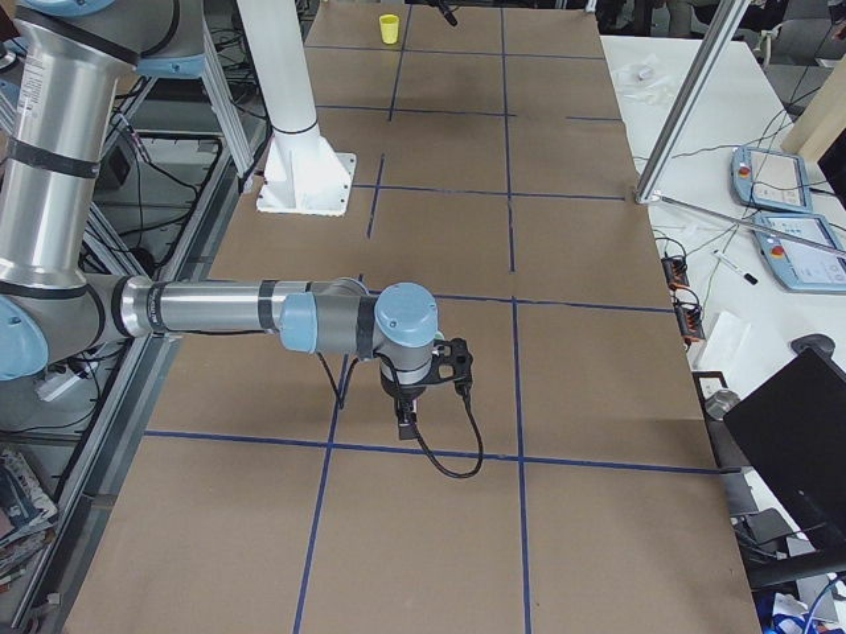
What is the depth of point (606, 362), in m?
1.142
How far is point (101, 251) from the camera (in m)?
1.735
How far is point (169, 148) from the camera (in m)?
2.767
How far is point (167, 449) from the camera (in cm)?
101.8
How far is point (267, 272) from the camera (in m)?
1.295
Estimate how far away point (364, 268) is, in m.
1.302
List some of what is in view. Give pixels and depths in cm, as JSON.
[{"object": "silver metal cylinder", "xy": [717, 406], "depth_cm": 108.2}, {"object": "clear plastic bags", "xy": [643, 83], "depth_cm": 195.4}, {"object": "black monitor", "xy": [793, 424], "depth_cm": 82.1}, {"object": "aluminium frame post", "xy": [725, 23], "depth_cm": 101.6}]
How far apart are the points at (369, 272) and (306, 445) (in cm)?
47.9
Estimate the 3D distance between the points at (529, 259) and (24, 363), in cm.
108.3
